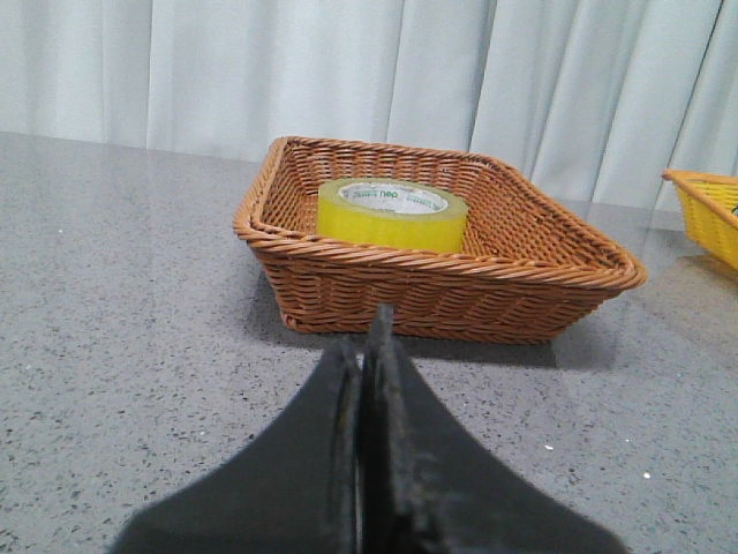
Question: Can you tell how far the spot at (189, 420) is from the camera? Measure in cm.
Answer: 25.6cm

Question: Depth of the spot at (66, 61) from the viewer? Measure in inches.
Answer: 28.4in

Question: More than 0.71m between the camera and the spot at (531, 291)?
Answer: no

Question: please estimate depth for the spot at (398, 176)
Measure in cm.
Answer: 61.1cm

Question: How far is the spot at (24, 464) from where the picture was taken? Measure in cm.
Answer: 22.0cm

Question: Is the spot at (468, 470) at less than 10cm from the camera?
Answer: yes

